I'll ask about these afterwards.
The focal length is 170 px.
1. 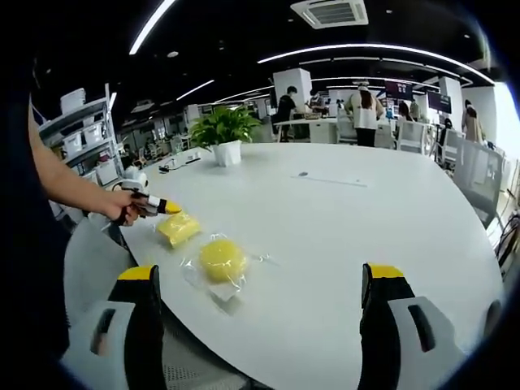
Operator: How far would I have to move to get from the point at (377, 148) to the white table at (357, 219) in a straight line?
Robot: 834mm.
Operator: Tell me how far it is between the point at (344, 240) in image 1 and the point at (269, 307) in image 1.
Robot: 197mm.
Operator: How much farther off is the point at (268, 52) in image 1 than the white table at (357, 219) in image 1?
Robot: 2876mm.
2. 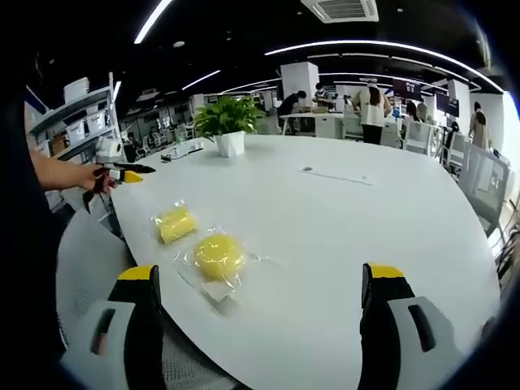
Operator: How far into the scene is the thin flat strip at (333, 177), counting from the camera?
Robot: 545mm.
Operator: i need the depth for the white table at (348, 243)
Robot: 285mm.
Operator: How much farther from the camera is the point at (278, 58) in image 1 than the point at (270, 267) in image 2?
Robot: 3366mm.
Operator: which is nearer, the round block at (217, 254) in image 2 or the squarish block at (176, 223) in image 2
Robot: The round block.
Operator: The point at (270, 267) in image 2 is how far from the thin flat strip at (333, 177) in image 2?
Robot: 402mm.
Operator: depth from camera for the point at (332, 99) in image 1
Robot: 5343mm.
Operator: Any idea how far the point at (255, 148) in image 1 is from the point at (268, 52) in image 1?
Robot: 3700mm.
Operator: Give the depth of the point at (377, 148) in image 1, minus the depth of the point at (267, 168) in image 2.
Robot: 222mm.
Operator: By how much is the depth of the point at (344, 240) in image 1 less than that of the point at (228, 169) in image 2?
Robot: 421mm.
